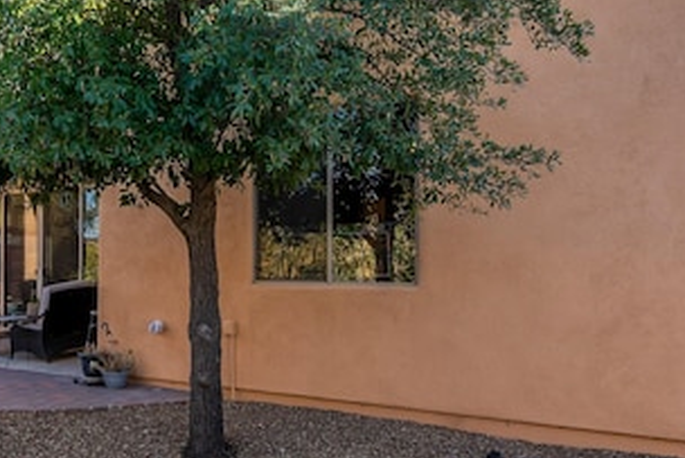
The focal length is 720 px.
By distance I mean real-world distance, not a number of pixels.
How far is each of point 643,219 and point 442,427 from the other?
2.34 metres

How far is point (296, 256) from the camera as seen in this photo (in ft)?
23.2

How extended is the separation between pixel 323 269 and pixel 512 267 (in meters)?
1.70

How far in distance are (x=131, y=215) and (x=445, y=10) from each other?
4.24 metres

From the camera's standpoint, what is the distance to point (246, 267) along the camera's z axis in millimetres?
7202

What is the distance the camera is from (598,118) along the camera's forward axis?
6.11 meters

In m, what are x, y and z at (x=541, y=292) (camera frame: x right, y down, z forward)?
(1.58, 0.51, 6.25)

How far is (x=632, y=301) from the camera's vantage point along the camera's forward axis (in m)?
6.01

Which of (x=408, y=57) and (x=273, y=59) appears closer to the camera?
(x=273, y=59)

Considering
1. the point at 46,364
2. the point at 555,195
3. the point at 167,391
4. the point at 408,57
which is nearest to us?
the point at 408,57

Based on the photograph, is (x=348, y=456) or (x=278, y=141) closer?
(x=278, y=141)

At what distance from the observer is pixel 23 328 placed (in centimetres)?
909

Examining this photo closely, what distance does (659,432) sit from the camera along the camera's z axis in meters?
5.99

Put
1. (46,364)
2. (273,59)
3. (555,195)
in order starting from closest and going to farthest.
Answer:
(273,59), (555,195), (46,364)

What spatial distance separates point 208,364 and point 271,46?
2517mm

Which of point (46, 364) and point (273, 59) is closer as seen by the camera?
point (273, 59)

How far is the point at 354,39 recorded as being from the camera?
4.98 m

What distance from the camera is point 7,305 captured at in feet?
38.1

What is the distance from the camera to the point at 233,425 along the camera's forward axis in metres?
6.17

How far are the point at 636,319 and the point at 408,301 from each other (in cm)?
175

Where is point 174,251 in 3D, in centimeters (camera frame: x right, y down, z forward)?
(-182, 25, 757)

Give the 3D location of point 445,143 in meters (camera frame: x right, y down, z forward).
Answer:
(0.67, -0.59, 5.10)

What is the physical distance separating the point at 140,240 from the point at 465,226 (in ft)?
11.5
